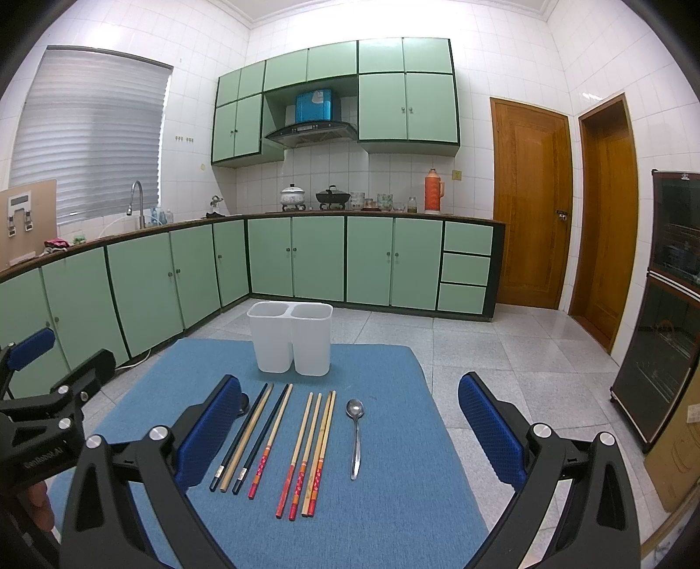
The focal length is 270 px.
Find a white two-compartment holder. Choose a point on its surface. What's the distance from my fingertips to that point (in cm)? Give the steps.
Where the fingertips would meet: at (352, 372), depth ≈ 12.9 cm
White two-compartment holder: at (290, 332), depth ≈ 46.1 cm
Forward = object depth - fingertip depth = 46.1 - 12.9 = 33.2 cm
Right of the fingertips ≈ -10.6 cm
Down from the fingertips ≈ 2.4 cm
Straight-line distance = sqrt(forward^2 + right^2 + down^2) = sqrt(33.2^2 + (-10.6)^2 + 2.4^2) = 34.9 cm
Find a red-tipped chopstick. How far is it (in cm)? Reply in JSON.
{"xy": [317, 479], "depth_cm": 26.9}
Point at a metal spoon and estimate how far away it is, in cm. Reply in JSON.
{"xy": [353, 408], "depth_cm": 39.3}
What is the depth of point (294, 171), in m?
2.50
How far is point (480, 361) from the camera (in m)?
1.41
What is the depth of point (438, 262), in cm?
189.0
